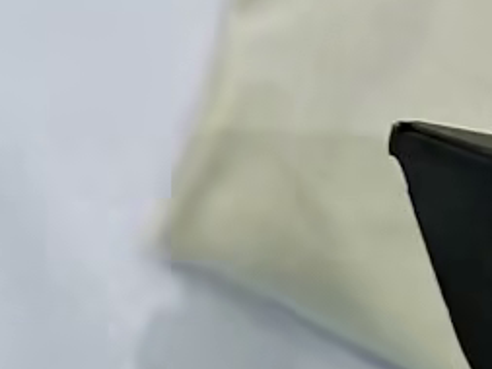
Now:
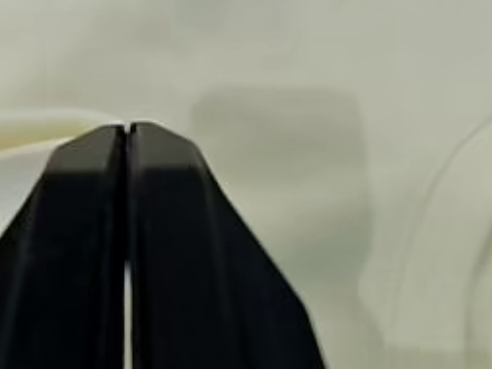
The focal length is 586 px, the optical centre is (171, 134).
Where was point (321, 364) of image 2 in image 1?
on the gripper
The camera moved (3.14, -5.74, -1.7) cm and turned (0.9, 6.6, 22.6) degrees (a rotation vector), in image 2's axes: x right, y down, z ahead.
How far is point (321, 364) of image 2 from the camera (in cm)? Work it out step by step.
Same point in image 1: it moves with the camera, so can't triangulate
Depth by eye: about 6.0 cm
